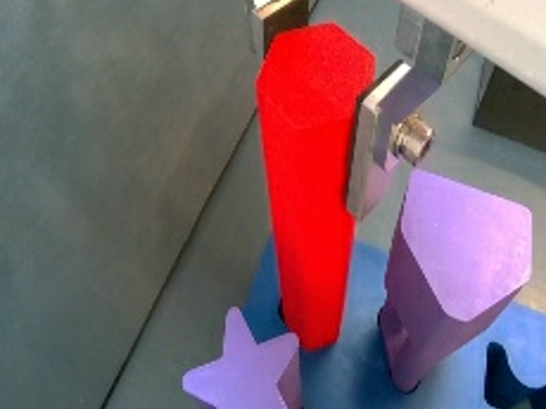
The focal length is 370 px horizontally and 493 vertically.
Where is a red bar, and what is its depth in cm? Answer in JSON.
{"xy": [312, 82], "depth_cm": 12.0}
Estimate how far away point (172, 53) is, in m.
0.32
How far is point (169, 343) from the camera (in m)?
0.29
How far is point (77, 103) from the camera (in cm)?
27.1
